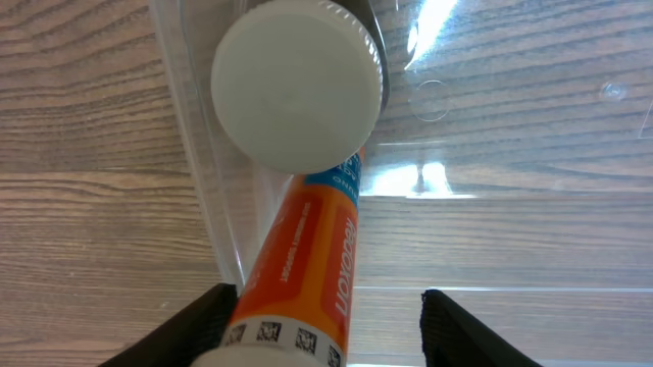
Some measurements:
gripper axis vs the white cap located at x=296, y=95: inside 3 centimetres? Answer: No
Align with the container located at x=506, y=185: left or right? Answer: Right
What is the projected distance from the fingertips to the container located at x=506, y=185 along the approach direction in centimetres? Round it. Spell it out. Answer: Ten centimetres
